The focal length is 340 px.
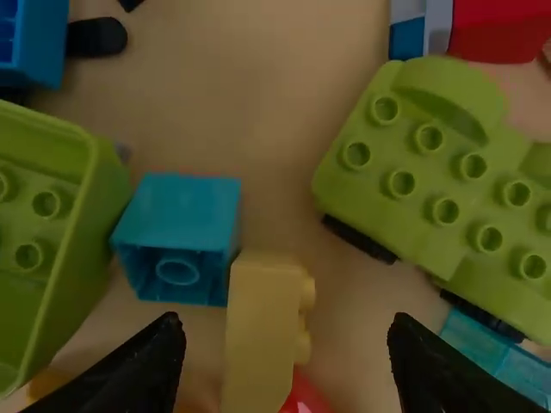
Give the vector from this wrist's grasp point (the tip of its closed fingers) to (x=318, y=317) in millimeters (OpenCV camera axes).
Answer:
(13, 6, 30)

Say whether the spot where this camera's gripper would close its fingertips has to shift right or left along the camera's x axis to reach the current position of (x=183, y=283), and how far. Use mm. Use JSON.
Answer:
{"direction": "left", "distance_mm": 31}

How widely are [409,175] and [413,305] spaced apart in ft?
0.172

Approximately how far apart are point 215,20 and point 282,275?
3.87 inches

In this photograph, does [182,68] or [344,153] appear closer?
[344,153]

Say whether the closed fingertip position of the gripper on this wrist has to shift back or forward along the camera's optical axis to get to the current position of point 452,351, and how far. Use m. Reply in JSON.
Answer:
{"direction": "back", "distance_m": 0.025}

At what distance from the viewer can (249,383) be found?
3.66 inches

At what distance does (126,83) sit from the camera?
0.125m

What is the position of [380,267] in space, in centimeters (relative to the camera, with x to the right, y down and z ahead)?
(3.7, 2.1, 12.6)

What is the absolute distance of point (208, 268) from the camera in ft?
0.343

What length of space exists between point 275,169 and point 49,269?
81 mm

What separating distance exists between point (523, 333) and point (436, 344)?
4.5 cm

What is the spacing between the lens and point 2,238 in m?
0.103

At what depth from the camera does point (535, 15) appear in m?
0.106

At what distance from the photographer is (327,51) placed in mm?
126

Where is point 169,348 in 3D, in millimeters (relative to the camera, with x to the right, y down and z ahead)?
(-28, 34, 83)

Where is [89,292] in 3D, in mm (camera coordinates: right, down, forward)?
(-60, 26, 103)

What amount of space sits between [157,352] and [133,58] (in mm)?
105

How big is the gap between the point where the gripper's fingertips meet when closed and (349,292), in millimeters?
39

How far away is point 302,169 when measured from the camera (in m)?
0.126

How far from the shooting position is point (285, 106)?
12.6 centimetres

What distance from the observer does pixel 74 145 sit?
0.089 m

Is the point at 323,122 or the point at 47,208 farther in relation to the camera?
the point at 323,122

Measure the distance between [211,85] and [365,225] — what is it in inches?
3.03
